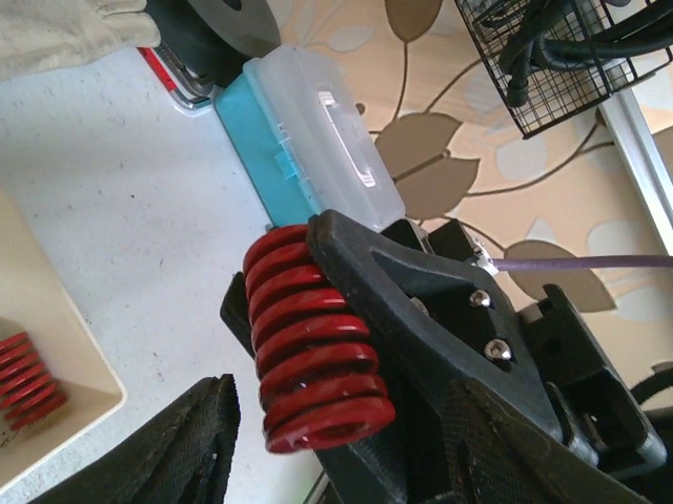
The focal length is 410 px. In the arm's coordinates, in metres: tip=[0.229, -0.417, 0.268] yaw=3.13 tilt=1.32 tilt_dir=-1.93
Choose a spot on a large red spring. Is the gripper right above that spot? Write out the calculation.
Large red spring: at (323, 394)
Going straight down, the gripper lands at: (346, 401)
Error right in the image ≈ -0.010 m
Error up in the image ≈ -0.002 m
Image right, in the arm's axes = (cos(yaw), sin(yaw)) = (cos(3.13), sin(3.13)) = (-1.000, 0.012)
Image up, in the arm's axes = (-sin(yaw), cos(yaw)) = (-0.012, -1.000)
Move = error right × image right + error up × image up = -0.010 × (-1.000, 0.012) + (-0.002) × (-0.012, -1.000) = (0.010, 0.002) m
Goal = tip + move = (0.229, -0.417) + (0.010, 0.002) = (0.239, -0.415) m
Length of the move = √(0.010² + 0.002²) = 0.010 m
Lined up (within 0.02 m)? 0.010 < 0.02, so yes
